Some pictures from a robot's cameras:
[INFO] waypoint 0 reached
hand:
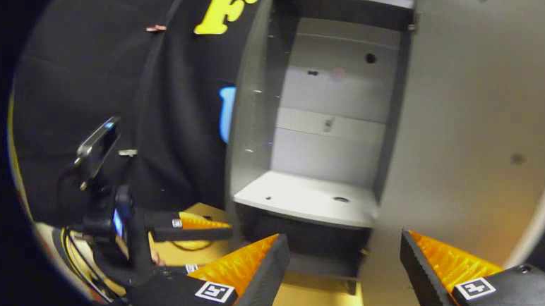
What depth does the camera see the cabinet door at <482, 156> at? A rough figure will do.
13 cm.
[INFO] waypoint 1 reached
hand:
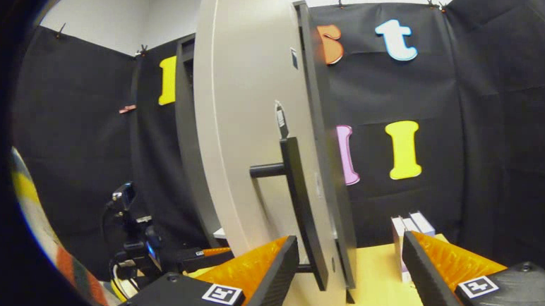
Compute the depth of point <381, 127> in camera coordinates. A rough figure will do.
93 cm.
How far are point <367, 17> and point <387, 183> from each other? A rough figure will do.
98 cm.
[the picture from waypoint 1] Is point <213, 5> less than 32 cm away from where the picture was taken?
Yes.
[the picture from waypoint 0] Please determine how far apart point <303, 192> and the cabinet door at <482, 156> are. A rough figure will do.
51 cm.
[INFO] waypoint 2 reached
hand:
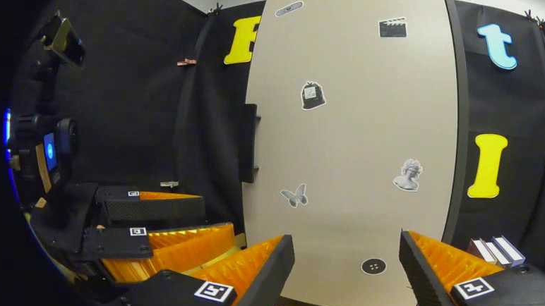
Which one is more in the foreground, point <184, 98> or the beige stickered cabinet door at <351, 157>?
The beige stickered cabinet door at <351, 157>.
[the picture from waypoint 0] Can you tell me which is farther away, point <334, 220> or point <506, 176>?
Point <334, 220>.
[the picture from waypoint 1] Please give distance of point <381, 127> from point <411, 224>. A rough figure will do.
55 cm.
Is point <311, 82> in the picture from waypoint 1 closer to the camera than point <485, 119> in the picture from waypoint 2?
Yes.
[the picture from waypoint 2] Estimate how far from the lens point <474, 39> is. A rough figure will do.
58 cm.
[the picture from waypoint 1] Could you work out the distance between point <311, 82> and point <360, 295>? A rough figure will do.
70 cm.
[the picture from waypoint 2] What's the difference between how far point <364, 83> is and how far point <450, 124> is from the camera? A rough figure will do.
7 cm.
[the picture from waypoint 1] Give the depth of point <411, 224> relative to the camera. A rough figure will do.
55 cm.
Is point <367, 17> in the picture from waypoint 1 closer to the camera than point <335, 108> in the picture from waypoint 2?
No.
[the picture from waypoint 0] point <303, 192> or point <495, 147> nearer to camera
Point <495, 147>.
